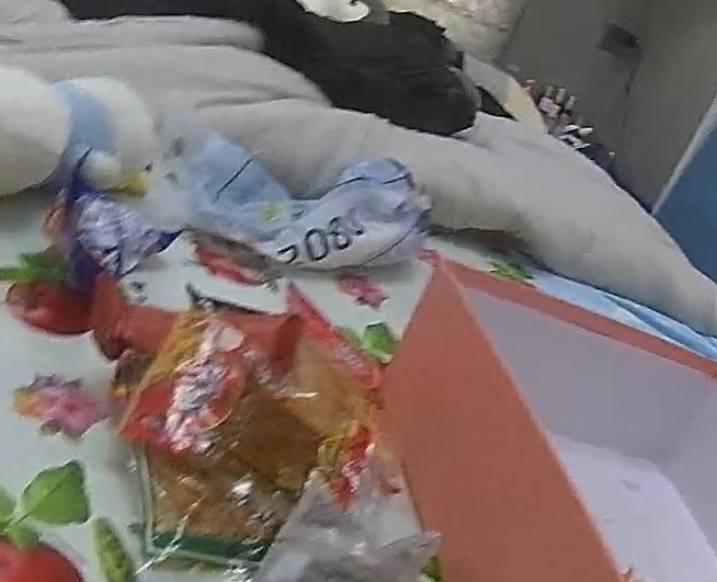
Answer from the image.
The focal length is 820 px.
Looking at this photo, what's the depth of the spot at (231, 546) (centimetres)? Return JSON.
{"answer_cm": 39.9}
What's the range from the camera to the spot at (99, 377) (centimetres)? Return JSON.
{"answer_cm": 48.8}
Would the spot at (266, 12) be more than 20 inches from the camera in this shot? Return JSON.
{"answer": true}
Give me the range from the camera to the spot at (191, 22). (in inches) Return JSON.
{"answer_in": 37.1}
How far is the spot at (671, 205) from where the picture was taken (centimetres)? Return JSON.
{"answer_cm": 208.0}
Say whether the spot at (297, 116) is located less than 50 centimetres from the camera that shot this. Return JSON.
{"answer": false}
